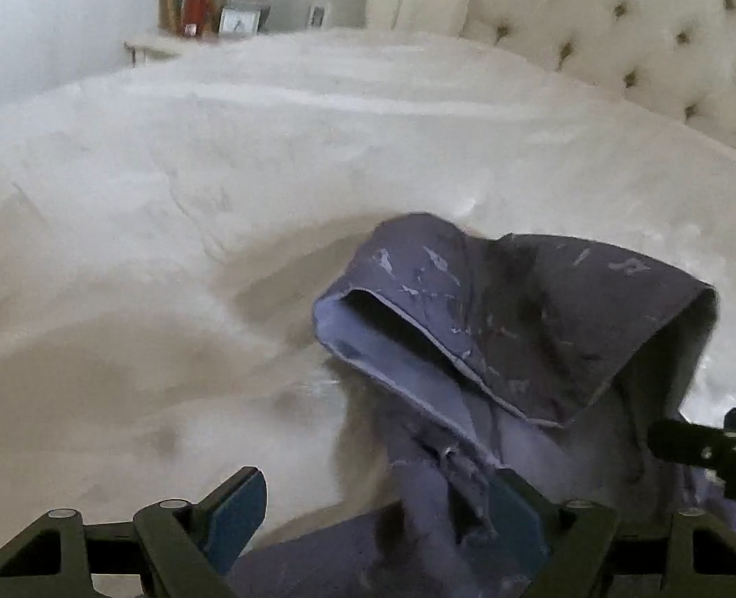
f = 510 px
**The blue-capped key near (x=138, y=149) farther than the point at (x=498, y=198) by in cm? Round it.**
I'd need a view that shows the blue-capped key, and this one doesn't.

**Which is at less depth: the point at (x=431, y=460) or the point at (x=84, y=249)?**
The point at (x=431, y=460).

